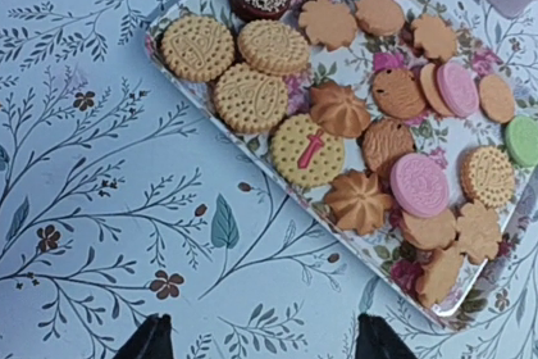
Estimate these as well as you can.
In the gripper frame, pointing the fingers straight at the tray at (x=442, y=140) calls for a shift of 13.1 cm to the right and 6.0 cm down.
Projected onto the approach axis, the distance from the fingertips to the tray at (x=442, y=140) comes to 20.5 cm.
